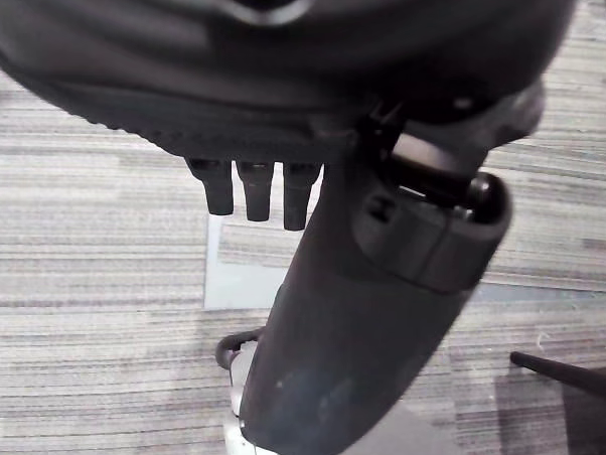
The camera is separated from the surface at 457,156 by 5.7 cm.
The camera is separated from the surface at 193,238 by 58.6 cm.
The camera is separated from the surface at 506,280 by 69.1 cm.
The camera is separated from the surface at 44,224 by 55.4 cm.
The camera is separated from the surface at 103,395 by 51.2 cm.
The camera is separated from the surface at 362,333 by 7.9 cm.
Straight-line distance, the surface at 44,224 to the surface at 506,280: 95.9 cm.
